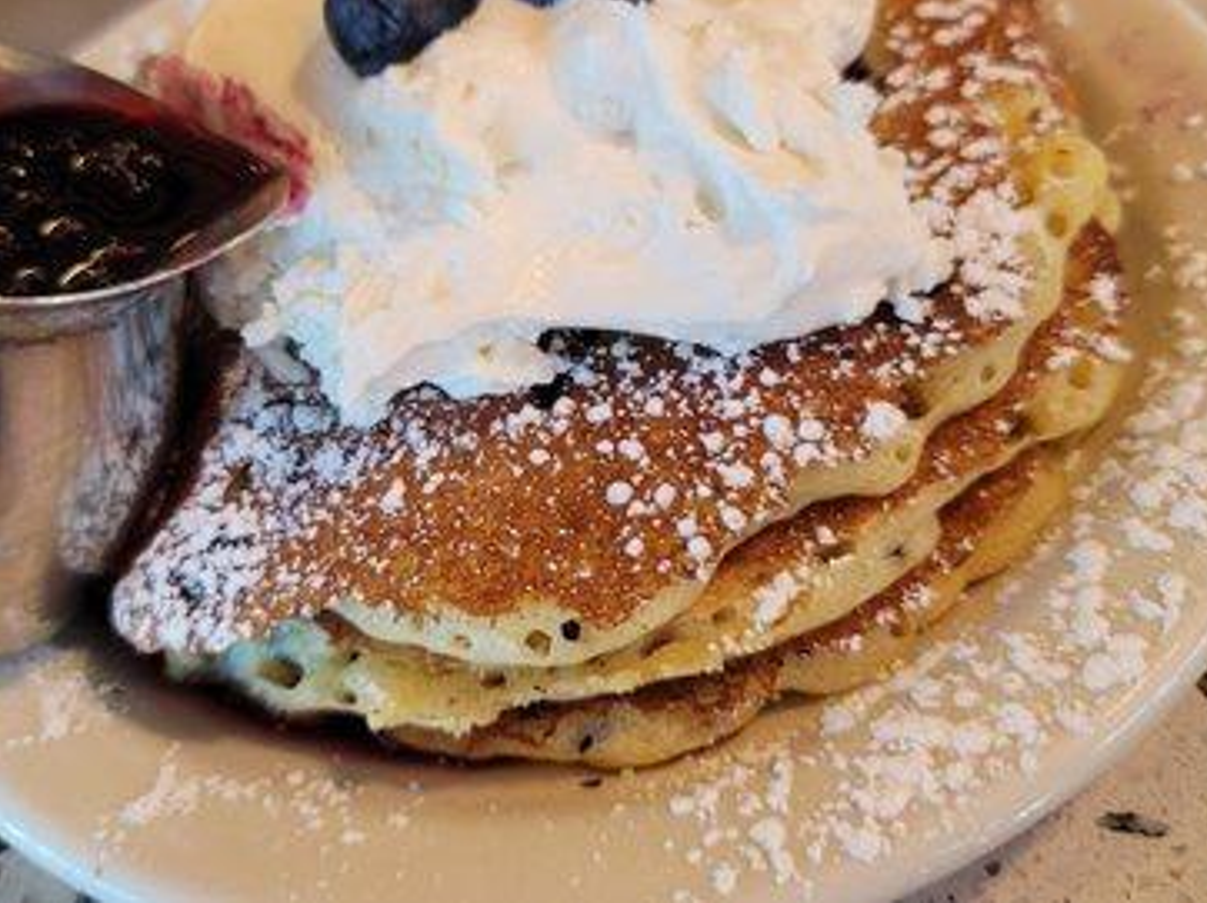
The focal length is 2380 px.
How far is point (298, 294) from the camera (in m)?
0.264
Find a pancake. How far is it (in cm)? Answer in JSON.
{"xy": [645, 408], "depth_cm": 25.5}
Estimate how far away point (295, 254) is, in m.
0.267
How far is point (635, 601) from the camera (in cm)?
24.1
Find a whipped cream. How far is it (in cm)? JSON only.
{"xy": [558, 154], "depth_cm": 25.9}
